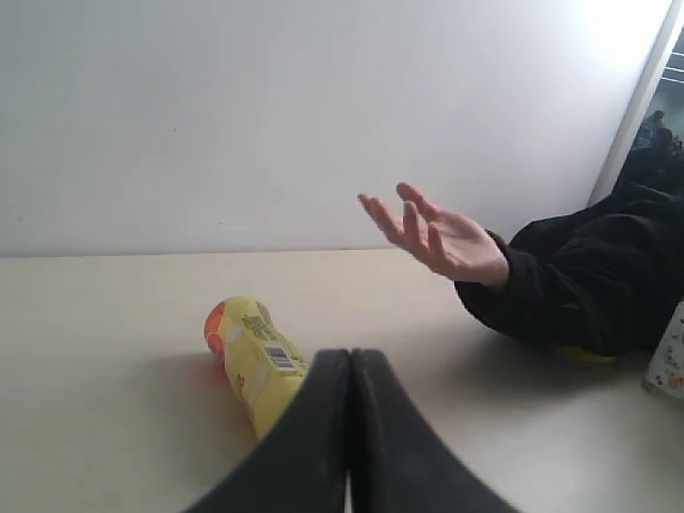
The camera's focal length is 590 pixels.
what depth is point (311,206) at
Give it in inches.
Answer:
35.1
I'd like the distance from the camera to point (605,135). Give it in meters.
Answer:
1.309
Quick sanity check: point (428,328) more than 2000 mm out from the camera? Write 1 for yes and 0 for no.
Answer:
0
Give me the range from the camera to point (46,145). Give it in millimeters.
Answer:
631
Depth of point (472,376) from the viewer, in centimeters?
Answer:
67.6
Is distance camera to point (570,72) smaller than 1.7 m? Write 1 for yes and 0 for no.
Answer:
1
